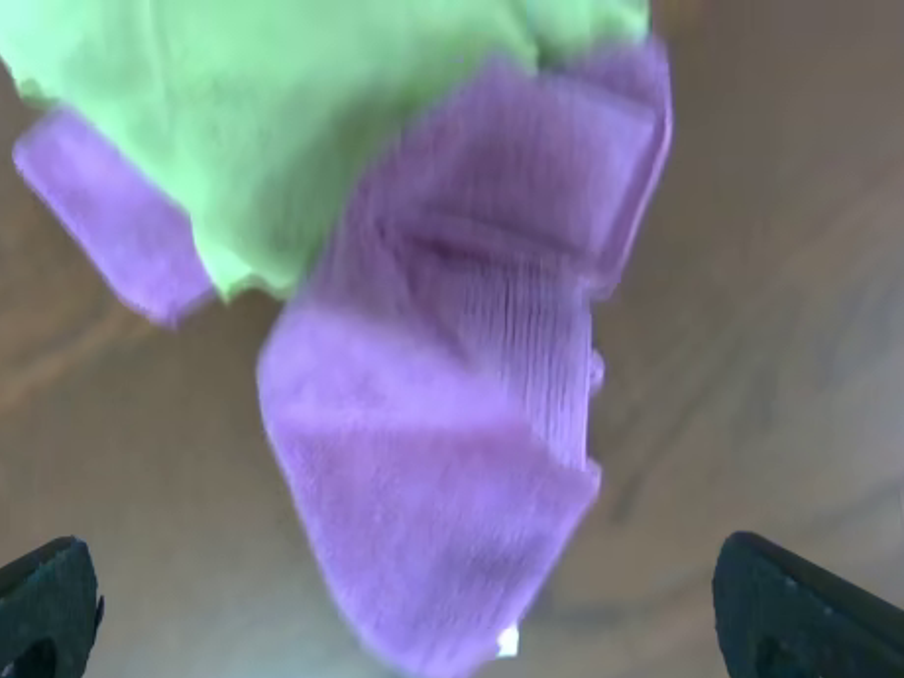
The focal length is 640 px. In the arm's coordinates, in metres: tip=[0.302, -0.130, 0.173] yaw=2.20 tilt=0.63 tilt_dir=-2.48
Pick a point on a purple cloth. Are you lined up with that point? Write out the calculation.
Purple cloth: pixel (122, 219)
Spot straight below the gripper: (408, 516)
Gap right in the picture ~ -0.121 m
Gap up in the picture ~ 0.123 m
Picture right, in the arm's axes = (cos(yaw), sin(yaw)) = (cos(2.20), sin(2.20)) = (-0.589, 0.808)
Picture up, in the arm's axes = (-sin(yaw), cos(yaw)) = (-0.808, -0.589)
Move = gap right * picture right + gap up * picture up = -0.121 * (-0.589, 0.808) + 0.123 * (-0.808, -0.589) = (-0.028, -0.170) m
Target = tip + move = (0.302, -0.130) + (-0.028, -0.170) = (0.274, -0.300) m
Length of the move = sqrt((-0.028)**2 + (-0.170)**2) = 0.172 m
Lined up (within 0.02 m)? 0.172 >= 0.02, so no
